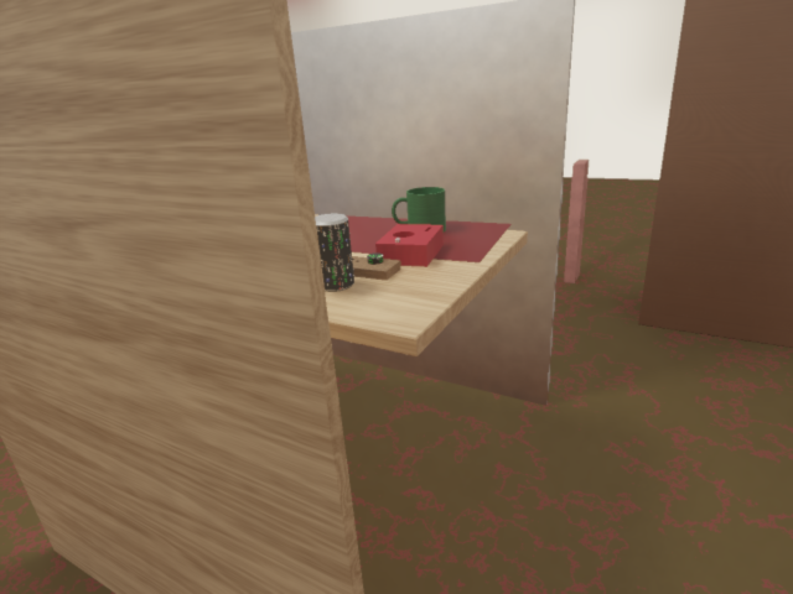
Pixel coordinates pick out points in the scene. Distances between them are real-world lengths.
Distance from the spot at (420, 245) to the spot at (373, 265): 10 cm
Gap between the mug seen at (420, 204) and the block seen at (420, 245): 6 cm
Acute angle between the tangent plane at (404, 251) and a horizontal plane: 90°
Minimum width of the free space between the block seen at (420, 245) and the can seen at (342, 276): 9 cm
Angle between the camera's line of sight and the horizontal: 23°
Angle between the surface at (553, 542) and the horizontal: 0°
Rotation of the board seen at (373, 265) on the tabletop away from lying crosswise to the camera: 26°
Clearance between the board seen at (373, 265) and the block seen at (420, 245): 1 cm
